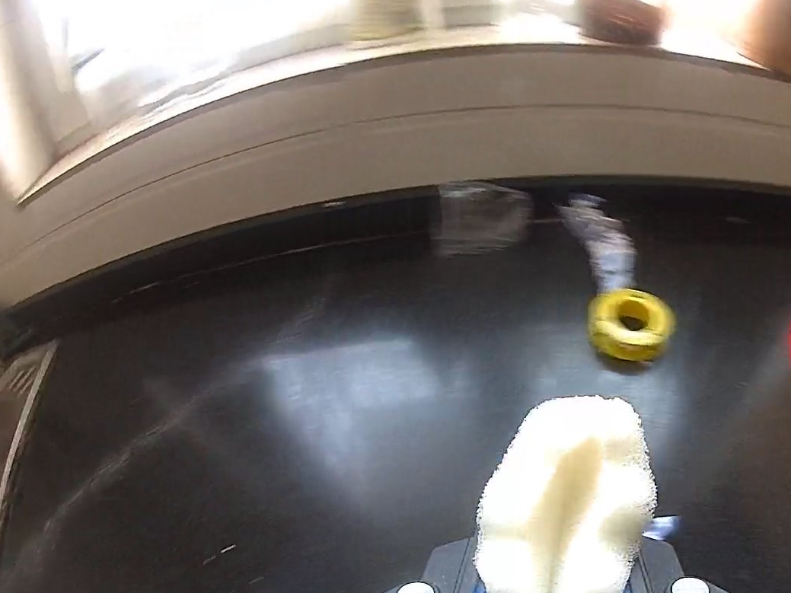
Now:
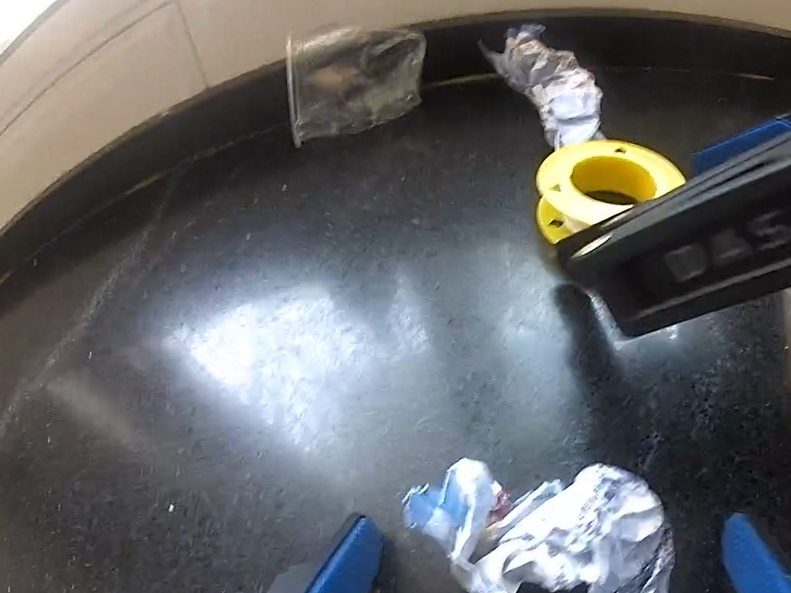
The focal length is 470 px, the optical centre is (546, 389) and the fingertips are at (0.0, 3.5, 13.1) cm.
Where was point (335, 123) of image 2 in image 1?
[463, 246]
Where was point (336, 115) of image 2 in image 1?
[464, 240]
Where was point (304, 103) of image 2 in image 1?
[448, 231]
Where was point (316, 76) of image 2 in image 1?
[458, 216]
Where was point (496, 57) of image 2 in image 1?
[563, 209]
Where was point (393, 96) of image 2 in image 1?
[503, 233]
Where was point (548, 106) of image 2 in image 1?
[597, 260]
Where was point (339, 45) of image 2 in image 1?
[474, 198]
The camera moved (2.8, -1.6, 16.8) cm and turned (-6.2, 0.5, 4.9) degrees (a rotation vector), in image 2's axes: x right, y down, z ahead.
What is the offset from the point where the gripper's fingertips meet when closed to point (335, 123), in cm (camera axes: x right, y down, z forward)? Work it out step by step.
Same point in image 1: (463, 246)
Lens distortion: too large to triangulate
Depth ≈ 20.0 cm
Right of the camera ≈ -11.1 cm
Down from the camera ≈ -14.0 cm
From the fingertips = (right, down, depth) - fingertips = (-11.1, -14.0, 20.0) - (0.0, 3.5, 13.1) = (-11.1, -17.5, 6.9) cm
Between the fingers? no
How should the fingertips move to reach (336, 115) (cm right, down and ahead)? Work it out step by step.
Same point in image 1: (464, 240)
Lens distortion: too large to triangulate
Depth ≈ 19.6 cm
Right of the camera ≈ -10.9 cm
Down from the camera ≈ -14.3 cm
From the fingertips = (right, down, depth) - fingertips = (-10.9, -14.3, 19.6) - (0.0, 3.5, 13.1) = (-10.9, -17.8, 6.5) cm
Between the fingers? no
